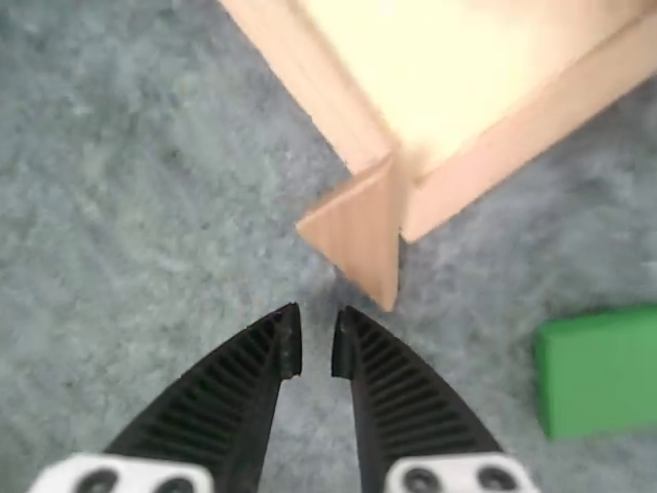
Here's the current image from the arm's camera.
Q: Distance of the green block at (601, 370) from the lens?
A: 12.9 centimetres
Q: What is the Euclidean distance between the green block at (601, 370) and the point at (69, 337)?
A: 15.0 centimetres
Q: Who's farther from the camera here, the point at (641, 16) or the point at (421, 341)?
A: the point at (421, 341)
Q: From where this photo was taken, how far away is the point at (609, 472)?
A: 15.5 centimetres
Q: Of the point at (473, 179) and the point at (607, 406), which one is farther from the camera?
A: the point at (607, 406)
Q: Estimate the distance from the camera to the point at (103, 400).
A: 14.0 centimetres
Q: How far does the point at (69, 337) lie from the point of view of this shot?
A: 13.2 centimetres
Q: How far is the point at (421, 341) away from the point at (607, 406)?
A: 5.6 centimetres
